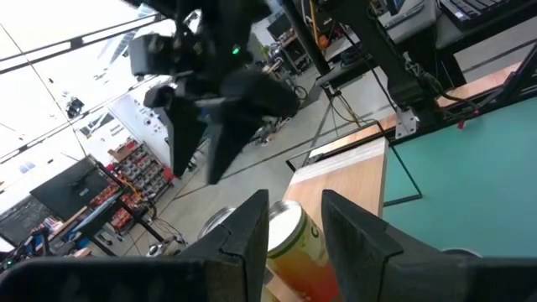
The planar move that aligns the end effector with the can near (297, 255) is 1 cm right and 12 cm down.
The fingertips would draw level with the can near (297, 255) after a forward move of 10 cm.
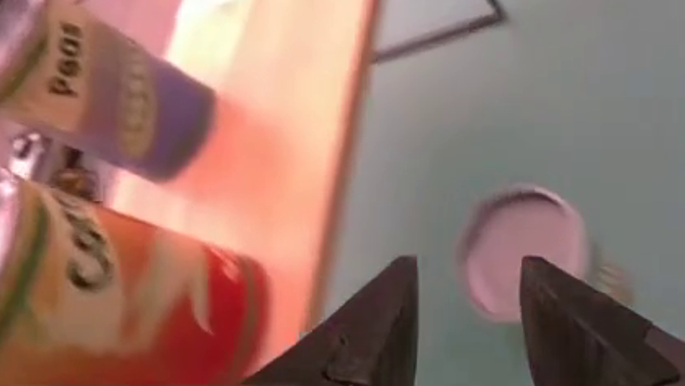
The planar move that aligns the end effector with the can near (62, 74) is 18 cm left and 2 cm up.
The fingertips would draw level with the can near (62, 74) after a forward move of 15 cm.
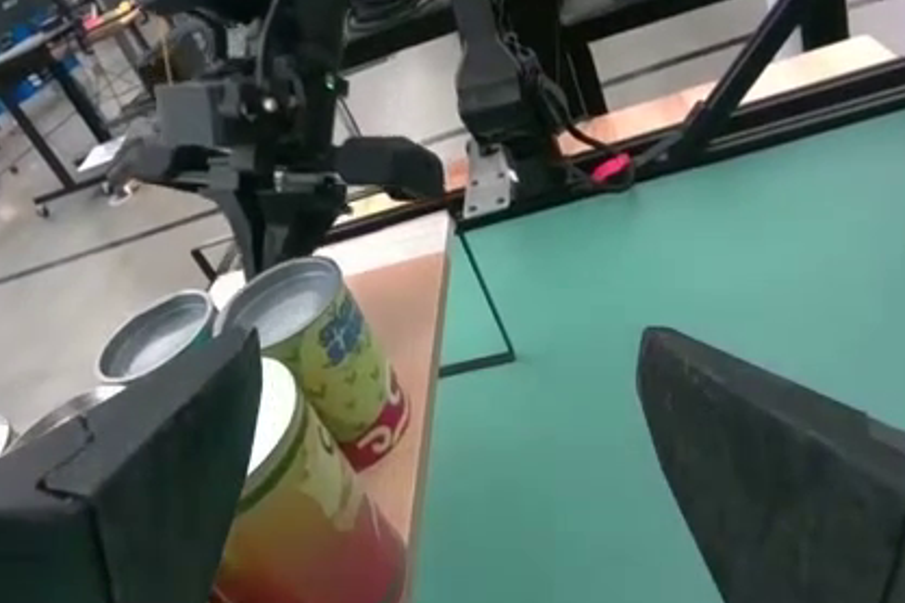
The fingertips would draw level with the can near (298, 304) after a forward move of 20 cm.
